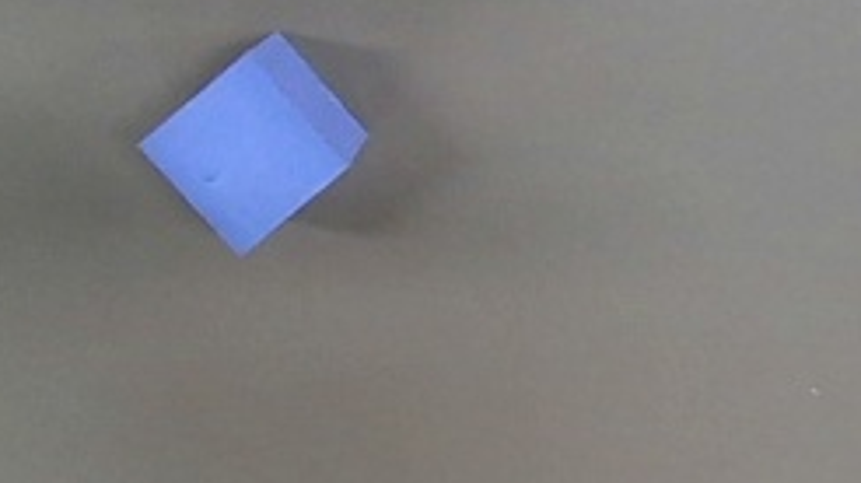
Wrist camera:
Question: How wide is the purple cube located at (260, 141) where the fingers would close on it, in millimeters? Answer in JSON.
Answer: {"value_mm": 74}

Question: How far does the purple cube located at (260, 141) lie from the point of view of this shot, in millimeters? Answer in JSON.
Answer: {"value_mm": 537}

